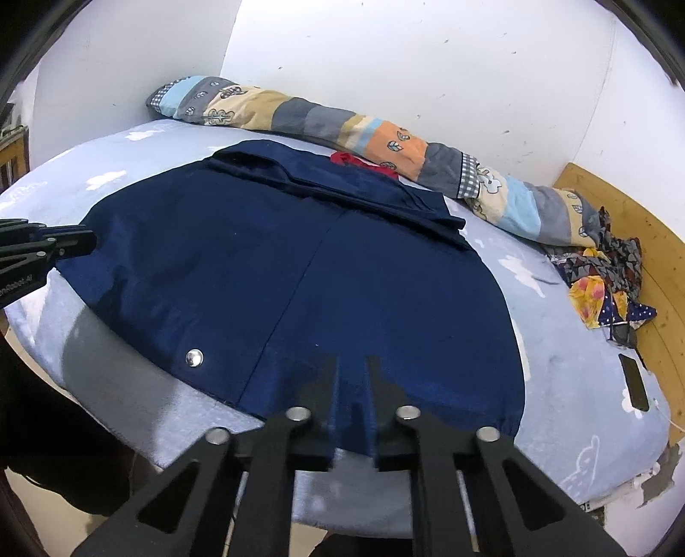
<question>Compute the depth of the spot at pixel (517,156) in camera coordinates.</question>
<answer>98.2 cm.</answer>
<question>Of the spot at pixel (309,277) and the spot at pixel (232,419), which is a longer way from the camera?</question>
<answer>The spot at pixel (309,277).</answer>
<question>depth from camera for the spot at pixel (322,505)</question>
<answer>13.3 cm.</answer>
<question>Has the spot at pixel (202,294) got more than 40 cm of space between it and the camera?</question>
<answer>Nope.</answer>
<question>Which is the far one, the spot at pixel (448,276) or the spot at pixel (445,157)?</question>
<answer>The spot at pixel (445,157).</answer>
